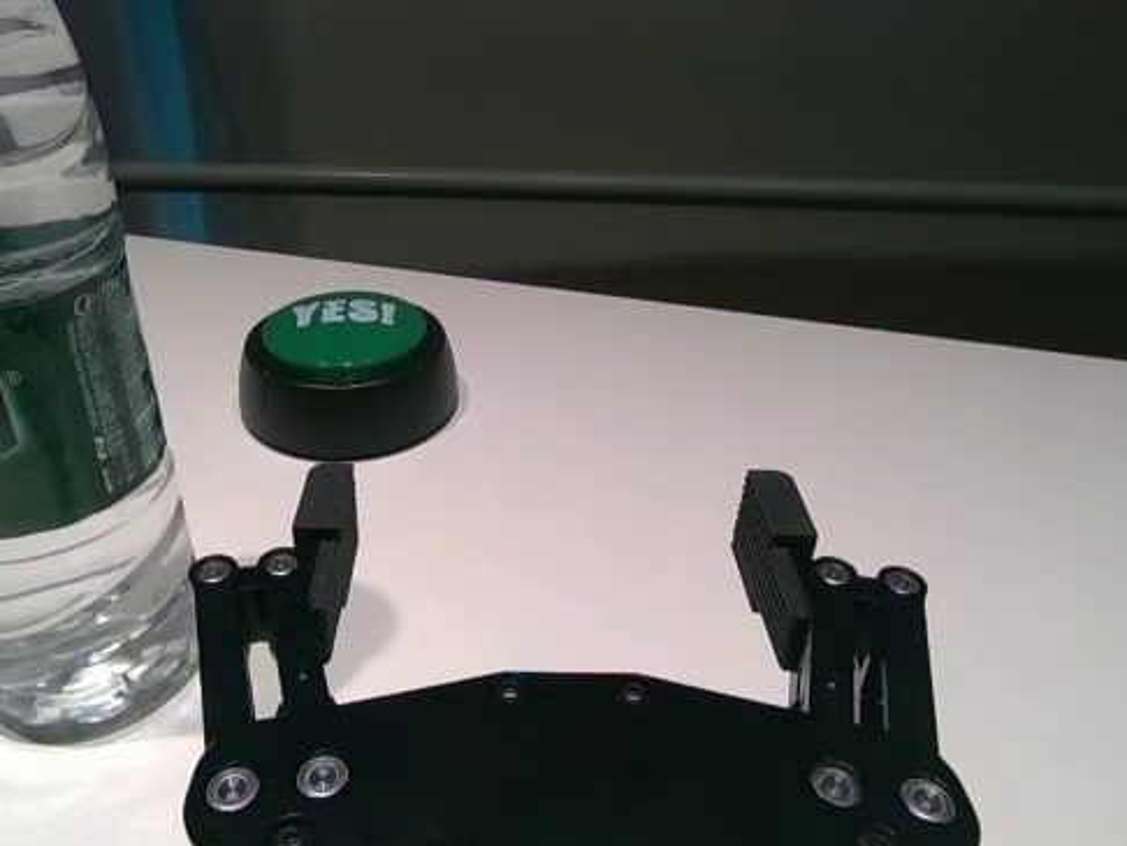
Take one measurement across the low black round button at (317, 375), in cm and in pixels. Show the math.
True size ≈ 8.1 cm
Edges: (242, 375), (455, 375)
Apparent size = 455 − 242 = 213 px
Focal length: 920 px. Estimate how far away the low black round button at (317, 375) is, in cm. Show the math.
Depth = focal length × true size ÷ apparent size = 920 × 8.1 ÷ 213 = 35.0 cm
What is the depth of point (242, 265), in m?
0.492
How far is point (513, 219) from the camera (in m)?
0.991
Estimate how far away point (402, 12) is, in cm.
88.4
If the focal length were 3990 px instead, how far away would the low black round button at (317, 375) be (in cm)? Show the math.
Depth = focal length × true size ÷ apparent size = 3990 × 8.1 ÷ 213 = 151.7 cm
